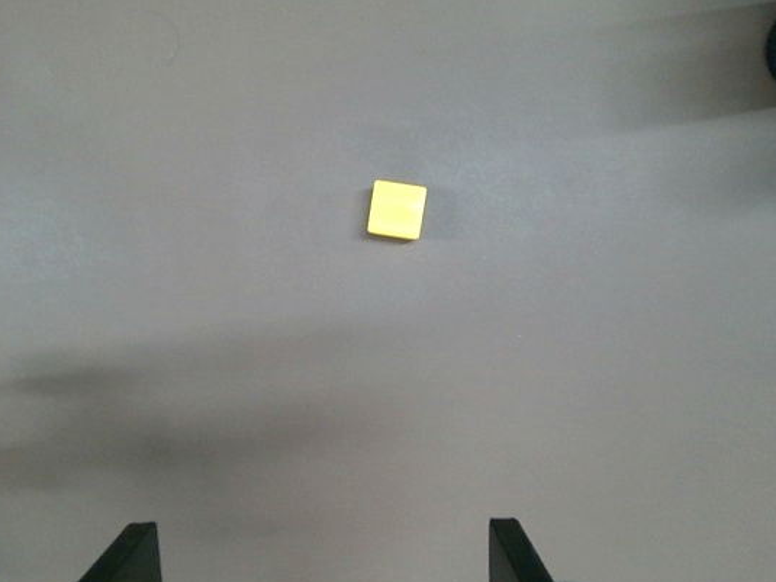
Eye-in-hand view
Input: left/right + up/down from the gripper's centerline to the block at pixel (395, 211)
A) left: 5 centimeters and up: 12 centimeters B) right: 5 centimeters and up: 12 centimeters C) left: 5 centimeters and down: 12 centimeters D) right: 5 centimeters and down: 12 centimeters
Output: B
Input: How far ahead along the tool axis is the block at pixel (395, 211) from the TCP?
A) 76 centimeters B) 38 centimeters
Output: B
